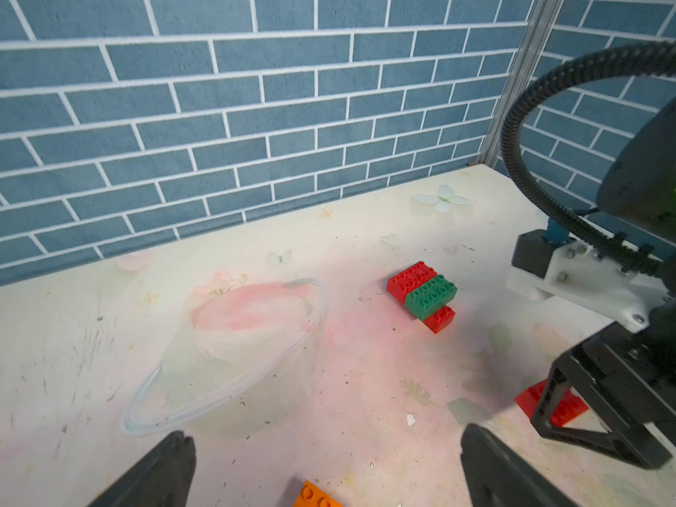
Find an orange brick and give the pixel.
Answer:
(315, 496)

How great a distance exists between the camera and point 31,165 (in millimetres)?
361

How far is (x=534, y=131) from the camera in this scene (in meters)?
0.661

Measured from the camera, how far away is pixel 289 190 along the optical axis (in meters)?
0.558

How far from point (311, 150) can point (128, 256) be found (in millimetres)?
348

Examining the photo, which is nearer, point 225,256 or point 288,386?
point 288,386

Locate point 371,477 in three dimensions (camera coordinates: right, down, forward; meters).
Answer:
(0.030, 0.191, 0.249)

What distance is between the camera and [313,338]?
13.73 inches

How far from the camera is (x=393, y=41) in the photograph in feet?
1.613

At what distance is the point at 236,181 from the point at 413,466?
0.460 m

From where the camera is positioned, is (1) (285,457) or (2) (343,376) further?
(2) (343,376)

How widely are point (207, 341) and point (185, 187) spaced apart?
256 millimetres

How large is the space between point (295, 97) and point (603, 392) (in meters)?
0.484

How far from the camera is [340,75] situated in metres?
0.481

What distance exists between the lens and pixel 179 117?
40.9 centimetres

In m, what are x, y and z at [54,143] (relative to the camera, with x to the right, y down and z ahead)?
(-0.364, -0.132, 0.359)

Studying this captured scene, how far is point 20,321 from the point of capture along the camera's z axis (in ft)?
1.143

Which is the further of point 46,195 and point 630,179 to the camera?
point 46,195
